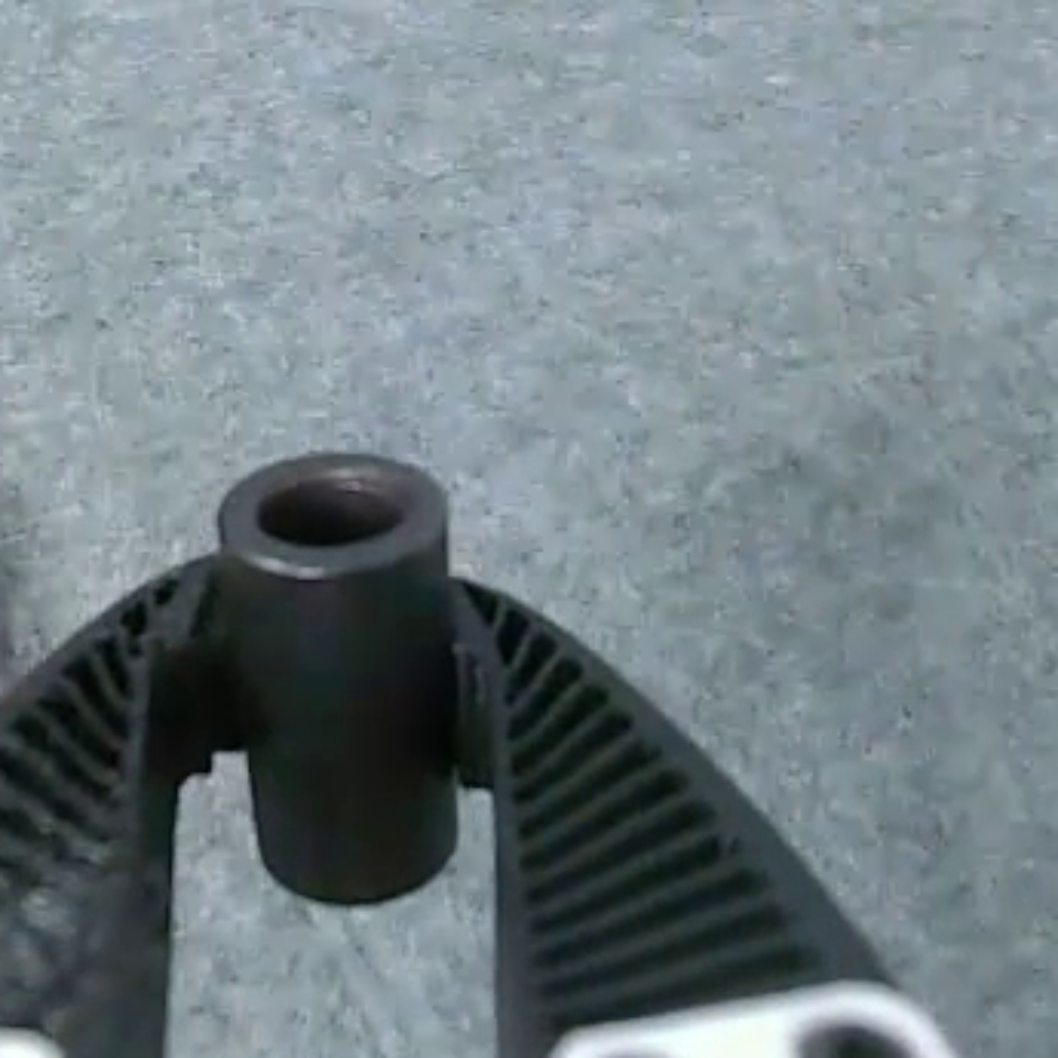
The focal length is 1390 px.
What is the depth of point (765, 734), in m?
0.31
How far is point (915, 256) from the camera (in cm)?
37.0
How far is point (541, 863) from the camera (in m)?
0.10
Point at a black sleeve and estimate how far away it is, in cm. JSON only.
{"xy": [338, 752], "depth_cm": 12.5}
